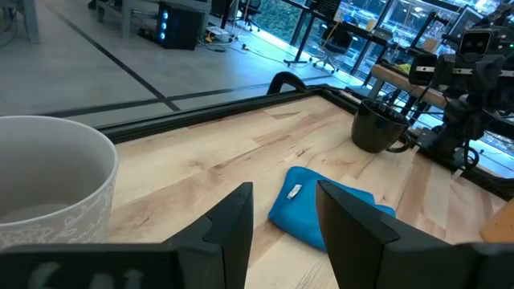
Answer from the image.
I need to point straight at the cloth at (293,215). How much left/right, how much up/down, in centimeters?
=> Right: 3.0 centimeters, down: 12.9 centimeters
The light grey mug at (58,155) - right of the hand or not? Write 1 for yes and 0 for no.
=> 0
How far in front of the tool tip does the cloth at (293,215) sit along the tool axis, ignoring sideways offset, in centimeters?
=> 17.0 centimeters
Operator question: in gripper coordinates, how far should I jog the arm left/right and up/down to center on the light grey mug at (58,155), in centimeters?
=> Left: 17.2 centimeters, down: 2.1 centimeters
